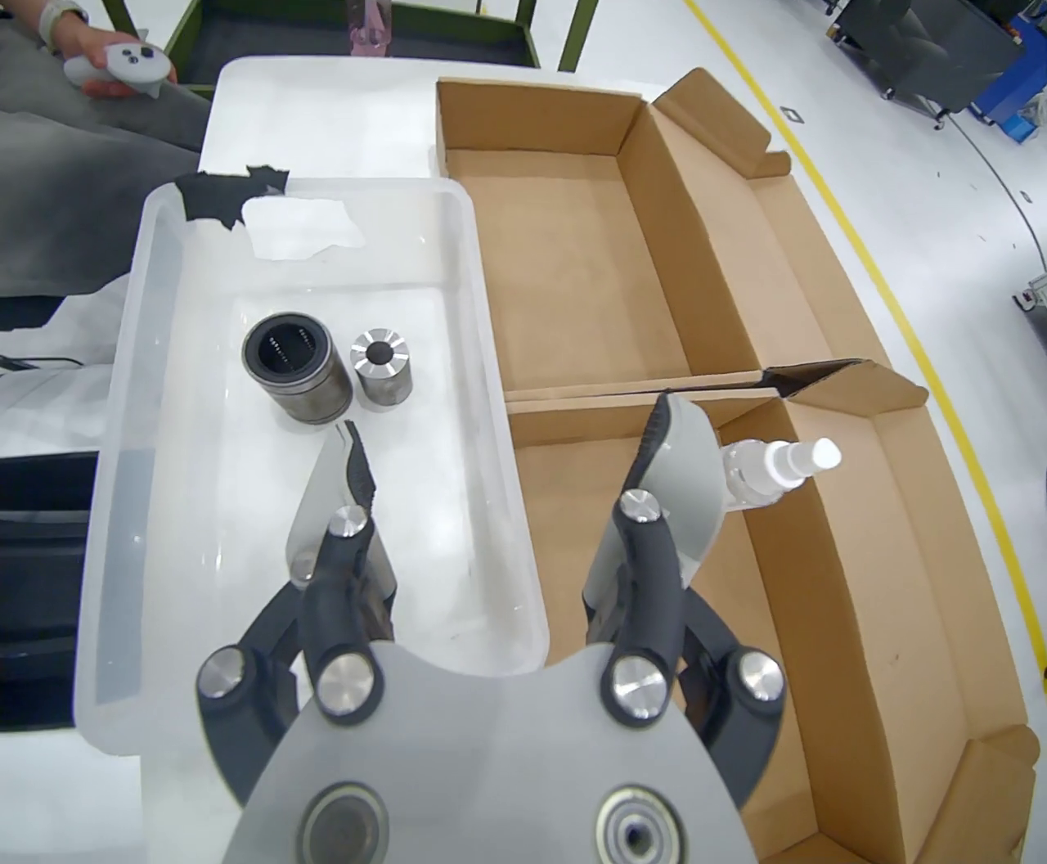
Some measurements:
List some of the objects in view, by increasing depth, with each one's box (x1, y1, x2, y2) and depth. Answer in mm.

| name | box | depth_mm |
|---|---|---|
| clear spray bottle | [721, 438, 842, 511] | 211 |
| clear plastic bin | [75, 179, 548, 754] | 262 |
| small silver metal cylinder | [242, 313, 353, 425] | 271 |
| small silver metal cylinder | [350, 328, 412, 407] | 274 |
| brown cardboard box | [438, 70, 1038, 864] | 398 |
| pink transparent bottle | [347, 0, 393, 56] | 619 |
| green metal cart | [104, 0, 598, 95] | 660 |

